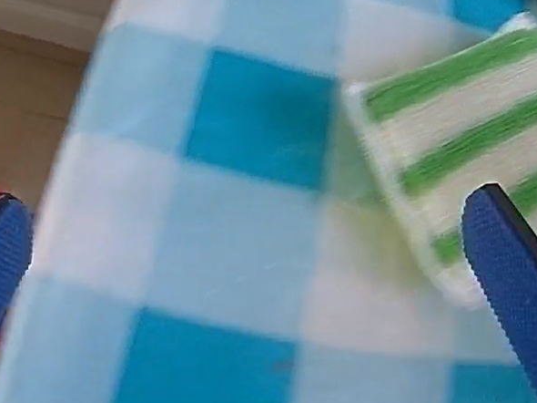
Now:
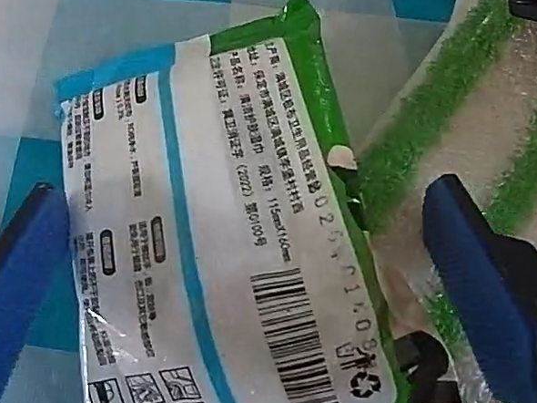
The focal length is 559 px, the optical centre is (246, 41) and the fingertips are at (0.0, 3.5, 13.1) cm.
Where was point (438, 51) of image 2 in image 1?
[478, 47]
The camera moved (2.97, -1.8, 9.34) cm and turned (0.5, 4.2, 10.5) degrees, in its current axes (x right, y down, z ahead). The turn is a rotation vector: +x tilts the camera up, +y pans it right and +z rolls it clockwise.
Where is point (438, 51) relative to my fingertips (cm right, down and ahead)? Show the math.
In image 1: (478, 47)
Lens distortion: too large to triangulate
Depth by eye ~ 15.9 cm
Right of the camera ~ 5.7 cm
Down from the camera ~ 0.3 cm
Offset = (right, down, depth) - fingertips = (5.7, 0.3, 15.9) - (0.0, 3.5, 13.1) = (5.7, -3.2, 2.8) cm
Between the fingers? no
